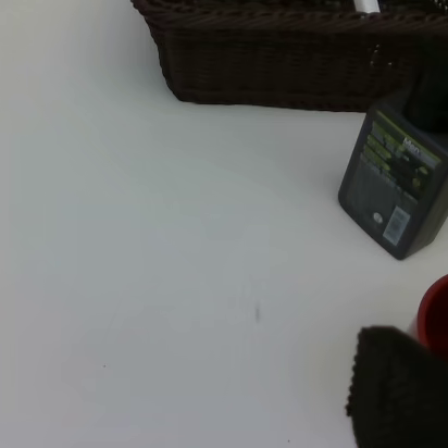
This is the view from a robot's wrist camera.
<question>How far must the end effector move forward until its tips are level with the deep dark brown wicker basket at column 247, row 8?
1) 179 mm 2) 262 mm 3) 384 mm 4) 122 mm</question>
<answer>3) 384 mm</answer>
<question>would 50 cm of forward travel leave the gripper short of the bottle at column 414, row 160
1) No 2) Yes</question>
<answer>1) No</answer>
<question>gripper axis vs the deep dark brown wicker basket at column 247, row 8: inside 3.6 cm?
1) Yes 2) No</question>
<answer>2) No</answer>
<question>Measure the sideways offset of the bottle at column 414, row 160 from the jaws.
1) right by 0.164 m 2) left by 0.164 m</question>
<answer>1) right by 0.164 m</answer>
